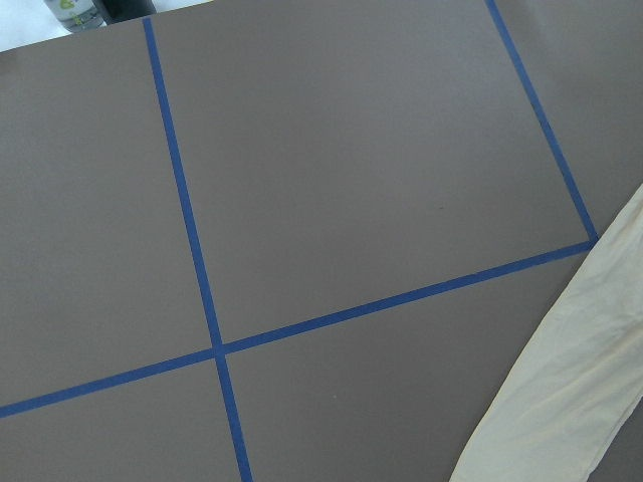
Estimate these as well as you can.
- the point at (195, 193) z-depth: 19.7in.
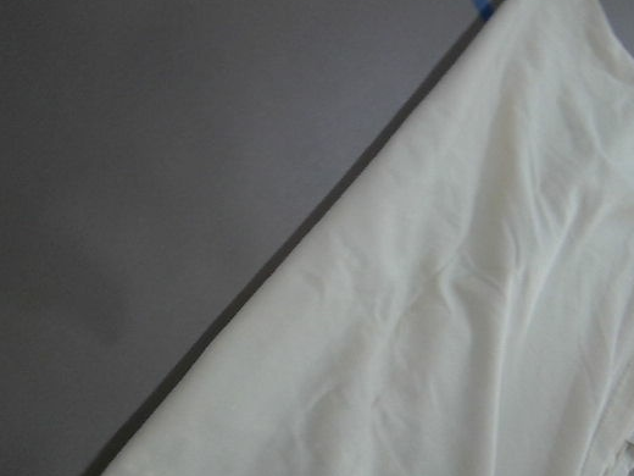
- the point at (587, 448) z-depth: 12.1in.
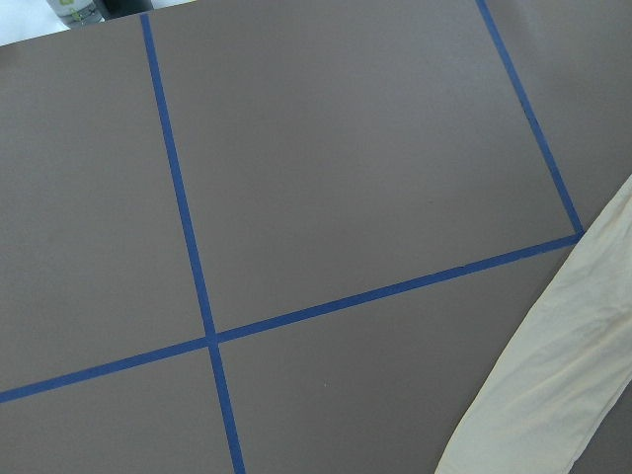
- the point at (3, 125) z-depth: 20.5in.
